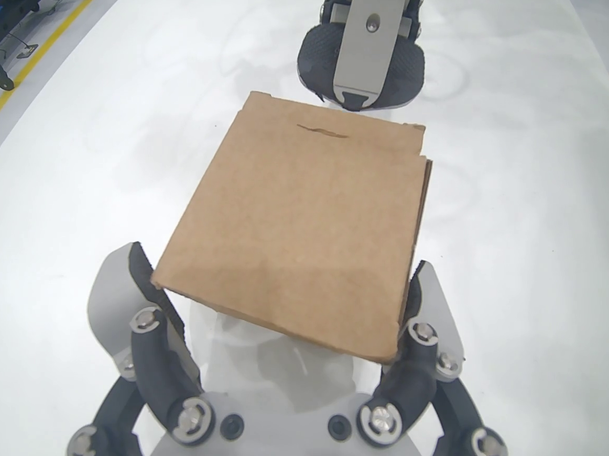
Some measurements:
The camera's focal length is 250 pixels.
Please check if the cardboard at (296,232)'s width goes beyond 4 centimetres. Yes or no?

yes

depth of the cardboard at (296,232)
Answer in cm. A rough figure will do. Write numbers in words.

nine centimetres

